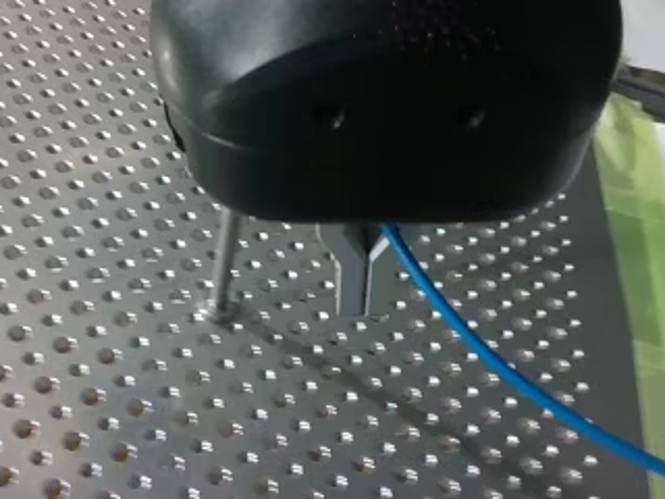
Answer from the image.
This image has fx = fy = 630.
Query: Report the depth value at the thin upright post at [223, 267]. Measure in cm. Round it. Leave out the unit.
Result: 28
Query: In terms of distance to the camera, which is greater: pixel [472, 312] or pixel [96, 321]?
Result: pixel [472, 312]
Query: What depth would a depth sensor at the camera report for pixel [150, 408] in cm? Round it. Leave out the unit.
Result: 27
